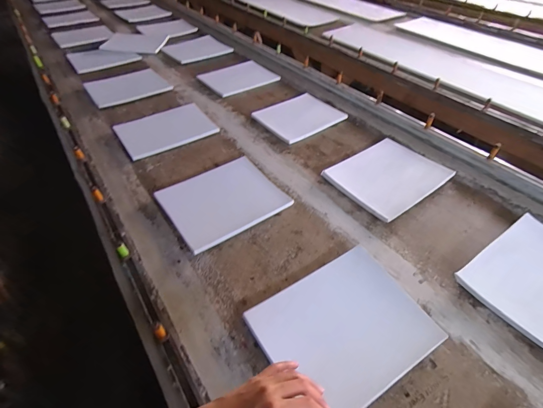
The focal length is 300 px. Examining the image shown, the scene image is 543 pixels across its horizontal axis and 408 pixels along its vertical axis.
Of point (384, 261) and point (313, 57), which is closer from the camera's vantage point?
point (384, 261)

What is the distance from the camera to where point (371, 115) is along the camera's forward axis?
99.9 centimetres

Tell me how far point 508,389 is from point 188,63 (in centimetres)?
146.9

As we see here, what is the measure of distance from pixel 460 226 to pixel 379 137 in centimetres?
37.9

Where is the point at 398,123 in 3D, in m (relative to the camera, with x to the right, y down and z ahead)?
(0.405, -0.256, 0.948)

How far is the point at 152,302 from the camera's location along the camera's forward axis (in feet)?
1.70

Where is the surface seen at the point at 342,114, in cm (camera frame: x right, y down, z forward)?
(24.0, -30.3, 100.6)

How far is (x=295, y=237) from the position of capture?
65.3 centimetres

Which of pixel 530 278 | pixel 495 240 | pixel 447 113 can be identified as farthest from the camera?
pixel 447 113

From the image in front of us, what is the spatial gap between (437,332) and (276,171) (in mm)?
512

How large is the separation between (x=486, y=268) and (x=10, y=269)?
191.7 cm

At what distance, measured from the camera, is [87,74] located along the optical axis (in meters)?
1.28

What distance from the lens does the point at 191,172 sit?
802 mm

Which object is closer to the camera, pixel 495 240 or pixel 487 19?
pixel 495 240

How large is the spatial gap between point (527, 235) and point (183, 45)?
1.52 m

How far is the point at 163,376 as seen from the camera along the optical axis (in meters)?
0.44

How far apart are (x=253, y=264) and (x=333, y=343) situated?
21.0cm

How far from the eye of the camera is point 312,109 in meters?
1.02

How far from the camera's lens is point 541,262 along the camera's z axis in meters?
0.58

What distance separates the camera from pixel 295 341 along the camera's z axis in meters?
0.49

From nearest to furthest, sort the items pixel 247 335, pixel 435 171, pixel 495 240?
pixel 247 335
pixel 495 240
pixel 435 171

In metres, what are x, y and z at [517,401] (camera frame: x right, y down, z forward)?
(0.362, 0.290, 0.438)

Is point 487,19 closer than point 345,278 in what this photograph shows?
No
